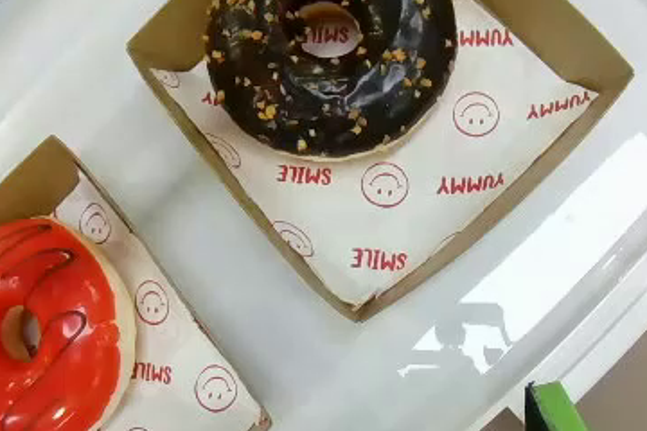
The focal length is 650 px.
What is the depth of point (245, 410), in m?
0.242
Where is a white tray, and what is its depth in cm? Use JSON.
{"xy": [579, 268], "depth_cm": 21.8}
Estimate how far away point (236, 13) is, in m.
0.224
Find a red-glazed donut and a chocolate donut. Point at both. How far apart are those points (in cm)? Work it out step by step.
Red-glazed donut: at (36, 403), depth ~ 22.9 cm
Chocolate donut: at (308, 105), depth ~ 22.0 cm
Gap across the image ~ 14.9 cm
Depth gap = 22.9 - 22.0 = 0.9 cm
Distance = sqrt(gap across the image**2 + depth gap**2) = sqrt(14.9**2 + 0.9**2) = 14.9 cm
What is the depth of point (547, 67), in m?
0.225
